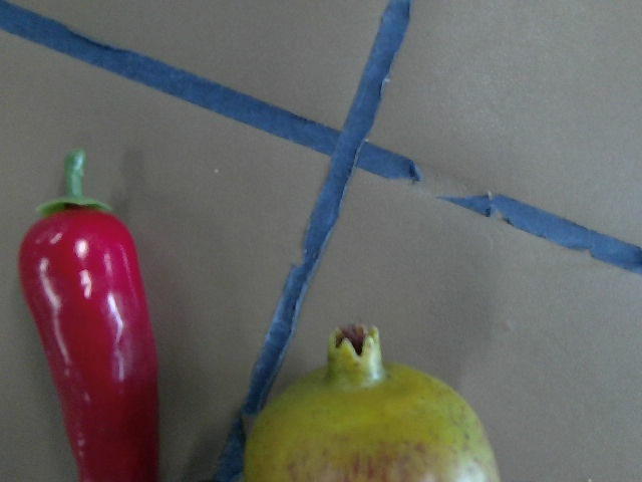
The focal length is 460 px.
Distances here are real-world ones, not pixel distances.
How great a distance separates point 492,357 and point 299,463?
94 mm

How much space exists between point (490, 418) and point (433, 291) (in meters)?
0.053

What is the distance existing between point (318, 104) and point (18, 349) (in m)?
0.139

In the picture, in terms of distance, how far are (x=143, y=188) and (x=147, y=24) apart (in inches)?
2.32

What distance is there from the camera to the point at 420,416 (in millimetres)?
118

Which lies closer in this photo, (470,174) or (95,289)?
(95,289)

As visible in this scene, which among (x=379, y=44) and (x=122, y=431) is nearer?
(x=122, y=431)

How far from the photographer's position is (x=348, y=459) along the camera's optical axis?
110 millimetres

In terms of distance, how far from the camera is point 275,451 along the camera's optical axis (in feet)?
0.390

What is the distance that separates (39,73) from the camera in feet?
0.540

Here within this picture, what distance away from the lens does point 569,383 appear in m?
0.177

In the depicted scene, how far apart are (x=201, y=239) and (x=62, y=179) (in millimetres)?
53

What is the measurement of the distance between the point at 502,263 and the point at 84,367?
148mm

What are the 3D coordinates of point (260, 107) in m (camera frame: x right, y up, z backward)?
(-0.023, 0.048, -0.169)

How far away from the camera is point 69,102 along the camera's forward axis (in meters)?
0.165

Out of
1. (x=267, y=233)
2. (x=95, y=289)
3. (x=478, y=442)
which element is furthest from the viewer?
(x=267, y=233)

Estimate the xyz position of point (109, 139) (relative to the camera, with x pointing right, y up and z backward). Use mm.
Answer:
(-76, 36, -166)

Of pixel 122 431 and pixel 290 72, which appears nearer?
pixel 122 431

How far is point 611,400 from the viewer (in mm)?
179

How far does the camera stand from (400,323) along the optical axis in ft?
0.567

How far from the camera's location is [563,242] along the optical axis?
0.580 feet

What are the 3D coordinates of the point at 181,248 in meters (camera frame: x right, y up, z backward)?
(-0.051, -0.003, -0.168)

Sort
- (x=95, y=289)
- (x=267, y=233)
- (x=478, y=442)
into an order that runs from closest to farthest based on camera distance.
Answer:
(x=478, y=442)
(x=95, y=289)
(x=267, y=233)
